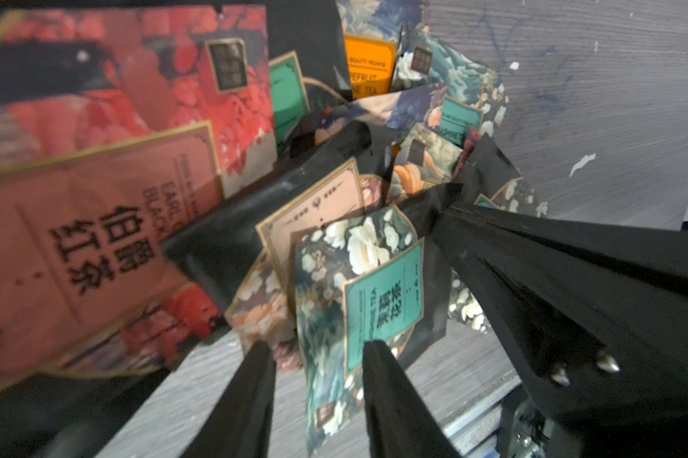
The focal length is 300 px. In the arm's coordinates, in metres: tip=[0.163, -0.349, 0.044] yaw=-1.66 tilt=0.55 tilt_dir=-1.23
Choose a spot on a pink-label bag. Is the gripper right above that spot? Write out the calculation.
Pink-label bag: at (52, 233)
Going straight down, the gripper lands at: (311, 361)
Gap right in the picture ≈ -0.054 m
Gap up in the picture ≈ 0.052 m
Picture right, in the arm's axes = (cos(yaw), sin(yaw)) = (cos(-1.66), sin(-1.66)) = (-0.089, -0.996)
Picture up, in the arm's axes = (-sin(yaw), cos(yaw)) = (0.996, -0.089)
Move = gap right × picture right + gap up × picture up = -0.054 × (-0.089, -0.996) + 0.052 × (0.996, -0.089) = (0.057, 0.049) m
Target = tip + move = (0.163, -0.349) + (0.057, 0.049) = (0.220, -0.300) m
Length of the move = √(0.057² + 0.049²) = 0.075 m
Lined up (within 0.02 m)? 0.075 ≥ 0.02, so no
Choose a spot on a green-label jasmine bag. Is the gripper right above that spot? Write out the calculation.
Green-label jasmine bag: at (382, 299)
Going straight down, the gripper lands at: (311, 361)
Gap right in the picture ≈ 0.028 m
Gap up in the picture ≈ 0.014 m
Picture right, in the arm's axes = (cos(yaw), sin(yaw)) = (cos(-1.66), sin(-1.66)) = (-0.089, -0.996)
Picture up, in the arm's axes = (-sin(yaw), cos(yaw)) = (0.996, -0.089)
Move = gap right × picture right + gap up × picture up = 0.028 × (-0.089, -0.996) + 0.014 × (0.996, -0.089) = (0.011, -0.029) m
Target = tip + move = (0.163, -0.349) + (0.011, -0.029) = (0.174, -0.378) m
Length of the move = √(0.011² + (-0.029)²) = 0.031 m
Lined up (within 0.02 m)? 0.031 ≥ 0.02, so no
